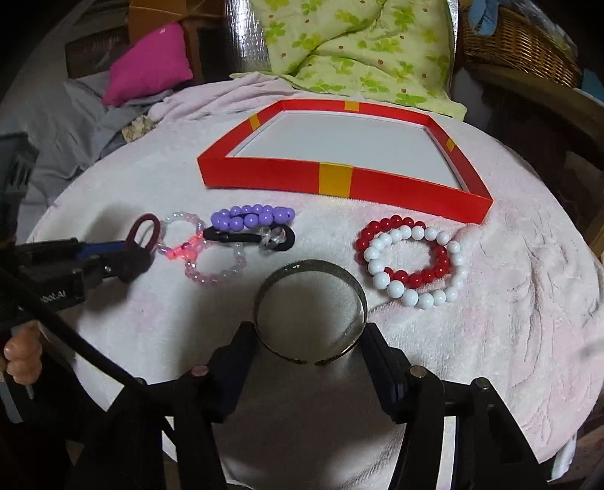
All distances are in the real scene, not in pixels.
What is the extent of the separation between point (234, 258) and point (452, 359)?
0.496 ft

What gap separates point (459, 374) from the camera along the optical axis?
0.329 ft

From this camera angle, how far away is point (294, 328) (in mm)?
123

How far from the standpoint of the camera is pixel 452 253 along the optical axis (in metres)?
0.132

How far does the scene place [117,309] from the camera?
13.3 centimetres

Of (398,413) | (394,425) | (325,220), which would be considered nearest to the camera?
(398,413)

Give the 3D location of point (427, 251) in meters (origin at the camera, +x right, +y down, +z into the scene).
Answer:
(0.086, -0.010, 0.148)

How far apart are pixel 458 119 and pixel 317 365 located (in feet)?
2.493

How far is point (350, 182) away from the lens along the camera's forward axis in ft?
0.557

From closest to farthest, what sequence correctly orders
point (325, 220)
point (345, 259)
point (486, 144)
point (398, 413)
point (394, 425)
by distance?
point (398, 413), point (394, 425), point (345, 259), point (325, 220), point (486, 144)

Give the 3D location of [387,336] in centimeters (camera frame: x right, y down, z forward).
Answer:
(4.4, 3.8, 11.7)

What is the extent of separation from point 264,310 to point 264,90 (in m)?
0.611

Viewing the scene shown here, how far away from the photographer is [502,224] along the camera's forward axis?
6.77 inches

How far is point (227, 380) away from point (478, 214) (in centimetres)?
21.5

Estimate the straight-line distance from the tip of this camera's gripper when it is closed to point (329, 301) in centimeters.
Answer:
2.0

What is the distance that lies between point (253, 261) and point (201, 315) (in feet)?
0.161

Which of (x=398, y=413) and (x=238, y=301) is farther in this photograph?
(x=238, y=301)

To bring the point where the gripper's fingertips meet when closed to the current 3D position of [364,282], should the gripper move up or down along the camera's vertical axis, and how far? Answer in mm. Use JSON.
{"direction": "up", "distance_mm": 26}

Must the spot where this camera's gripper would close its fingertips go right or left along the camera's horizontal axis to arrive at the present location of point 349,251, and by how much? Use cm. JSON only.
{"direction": "right", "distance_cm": 2.8}

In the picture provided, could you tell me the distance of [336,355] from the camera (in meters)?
0.113

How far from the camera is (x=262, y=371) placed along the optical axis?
11.0 cm

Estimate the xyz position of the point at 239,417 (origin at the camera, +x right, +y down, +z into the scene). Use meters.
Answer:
(-0.034, 0.076, 0.095)

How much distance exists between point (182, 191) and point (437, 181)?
0.884 ft

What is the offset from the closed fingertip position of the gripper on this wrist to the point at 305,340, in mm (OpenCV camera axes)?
(-1, 3, -10)

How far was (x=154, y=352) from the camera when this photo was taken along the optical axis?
116mm

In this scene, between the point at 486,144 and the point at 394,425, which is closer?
the point at 394,425

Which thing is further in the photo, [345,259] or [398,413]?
[345,259]
